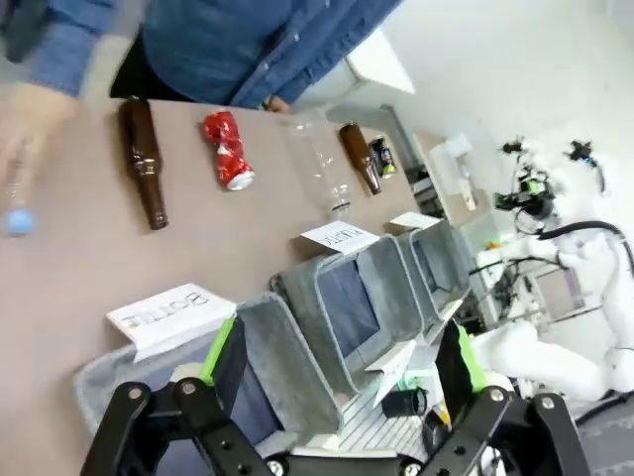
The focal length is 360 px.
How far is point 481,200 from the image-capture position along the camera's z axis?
2.513 meters

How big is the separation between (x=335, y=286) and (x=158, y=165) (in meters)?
0.394

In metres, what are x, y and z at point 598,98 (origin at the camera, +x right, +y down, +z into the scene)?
(2.496, -1.280, 2.287)

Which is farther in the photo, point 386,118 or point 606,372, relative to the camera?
point 386,118

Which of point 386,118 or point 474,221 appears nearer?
point 474,221

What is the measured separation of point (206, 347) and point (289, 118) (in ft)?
1.778

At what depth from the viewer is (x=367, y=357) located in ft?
2.195

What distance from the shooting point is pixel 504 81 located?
2.787 metres

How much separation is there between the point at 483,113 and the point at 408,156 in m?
0.888

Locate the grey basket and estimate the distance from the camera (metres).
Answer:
[438, 260], 1.024 metres

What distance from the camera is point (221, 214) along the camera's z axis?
0.560 meters

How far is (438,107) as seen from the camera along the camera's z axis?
3.278 meters

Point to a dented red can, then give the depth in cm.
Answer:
(228, 149), 56.0 cm

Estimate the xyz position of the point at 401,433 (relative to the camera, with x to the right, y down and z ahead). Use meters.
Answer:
(0.245, 0.552, 0.923)

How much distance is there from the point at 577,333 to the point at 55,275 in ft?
12.467

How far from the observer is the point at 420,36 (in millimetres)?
2772

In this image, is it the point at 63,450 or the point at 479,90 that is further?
the point at 479,90

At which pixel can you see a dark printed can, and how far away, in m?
(382,155), 0.982 m

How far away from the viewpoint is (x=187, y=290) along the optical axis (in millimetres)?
445

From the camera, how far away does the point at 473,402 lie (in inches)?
3.58
